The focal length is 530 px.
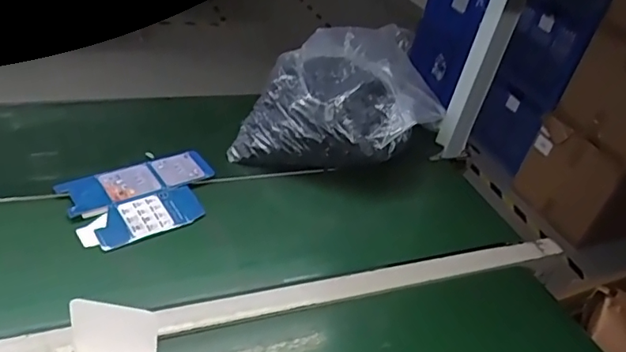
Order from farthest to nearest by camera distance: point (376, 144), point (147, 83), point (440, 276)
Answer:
point (147, 83), point (376, 144), point (440, 276)

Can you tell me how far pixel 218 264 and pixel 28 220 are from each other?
0.281 metres

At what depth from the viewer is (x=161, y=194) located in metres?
0.825

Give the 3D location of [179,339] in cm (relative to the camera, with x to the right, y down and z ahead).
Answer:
(-16.7, 20.4, 66.4)

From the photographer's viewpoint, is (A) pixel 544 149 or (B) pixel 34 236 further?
(A) pixel 544 149

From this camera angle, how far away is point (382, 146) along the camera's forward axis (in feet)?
2.936

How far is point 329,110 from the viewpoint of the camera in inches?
35.40

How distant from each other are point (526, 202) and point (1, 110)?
1730 millimetres

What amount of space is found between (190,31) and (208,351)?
7.501 feet

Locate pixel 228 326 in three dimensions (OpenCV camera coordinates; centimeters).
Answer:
(-11.0, 19.4, 68.8)

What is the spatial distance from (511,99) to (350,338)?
5.252 ft

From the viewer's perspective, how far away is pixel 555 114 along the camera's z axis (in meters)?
1.882

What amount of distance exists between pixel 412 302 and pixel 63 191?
0.537m

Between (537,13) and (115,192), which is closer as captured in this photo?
(115,192)

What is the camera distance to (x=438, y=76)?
7.428 feet

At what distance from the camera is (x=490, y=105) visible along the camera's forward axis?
2.121 metres

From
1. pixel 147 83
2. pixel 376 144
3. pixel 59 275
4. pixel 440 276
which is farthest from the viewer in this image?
pixel 147 83

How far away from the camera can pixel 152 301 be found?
27.81 inches

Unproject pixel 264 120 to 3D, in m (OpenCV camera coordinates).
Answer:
(-0.085, -0.097, 0.933)

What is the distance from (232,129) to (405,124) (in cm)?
33.5

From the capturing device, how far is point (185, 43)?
2643mm

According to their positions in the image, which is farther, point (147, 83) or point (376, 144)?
point (147, 83)

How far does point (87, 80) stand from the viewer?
244.3 cm
